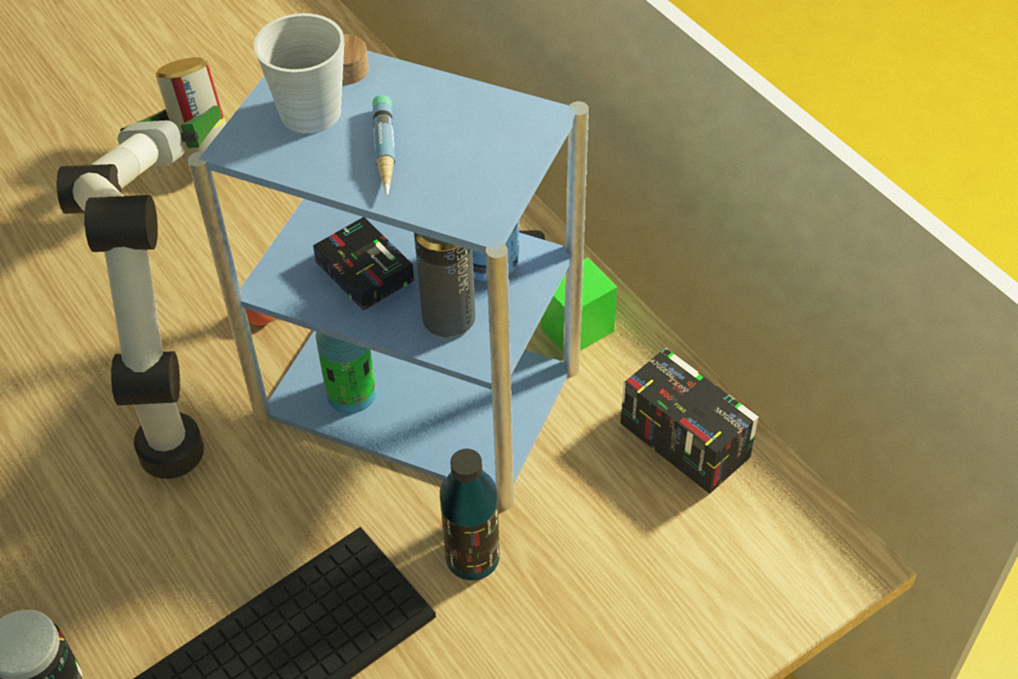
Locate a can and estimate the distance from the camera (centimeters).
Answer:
[445,286], 136.8 centimeters

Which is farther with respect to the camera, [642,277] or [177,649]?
[642,277]

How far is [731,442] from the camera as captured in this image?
4.945 ft

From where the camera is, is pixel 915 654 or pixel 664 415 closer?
pixel 664 415

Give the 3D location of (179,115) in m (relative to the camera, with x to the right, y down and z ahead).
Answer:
(-0.405, -0.275, 1.793)

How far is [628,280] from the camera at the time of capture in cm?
211.6

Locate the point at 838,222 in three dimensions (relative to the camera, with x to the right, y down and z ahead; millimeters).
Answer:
(365, -130, 1613)

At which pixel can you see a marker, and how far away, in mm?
(383, 138), 1306 mm

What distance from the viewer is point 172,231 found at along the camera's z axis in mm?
1809

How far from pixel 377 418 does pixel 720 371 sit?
59.4cm

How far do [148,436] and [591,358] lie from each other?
0.500 metres

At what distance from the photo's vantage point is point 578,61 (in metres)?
1.938

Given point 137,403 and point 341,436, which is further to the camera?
point 341,436

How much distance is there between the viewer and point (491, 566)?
148.9cm

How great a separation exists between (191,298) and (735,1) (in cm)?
195.1

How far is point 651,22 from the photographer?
1743mm

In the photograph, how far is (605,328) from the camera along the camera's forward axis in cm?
168.0

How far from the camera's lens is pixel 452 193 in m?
1.286

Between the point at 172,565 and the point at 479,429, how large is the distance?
355 mm
